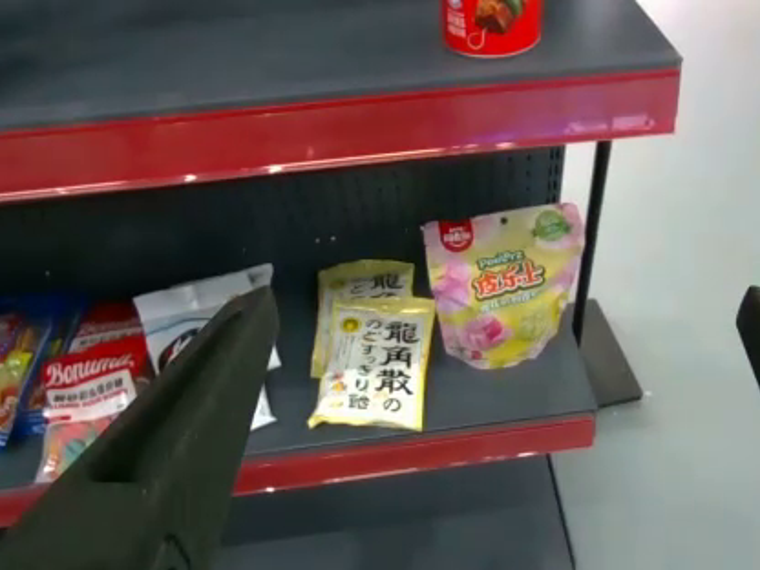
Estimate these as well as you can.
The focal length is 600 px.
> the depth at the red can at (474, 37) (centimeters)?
The depth is 38.2cm.
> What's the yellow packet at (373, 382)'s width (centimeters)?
roughly 12.2cm
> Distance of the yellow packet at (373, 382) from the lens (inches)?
Its depth is about 28.2in.
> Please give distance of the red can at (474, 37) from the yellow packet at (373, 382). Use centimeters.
Roughly 43.2cm in a straight line.
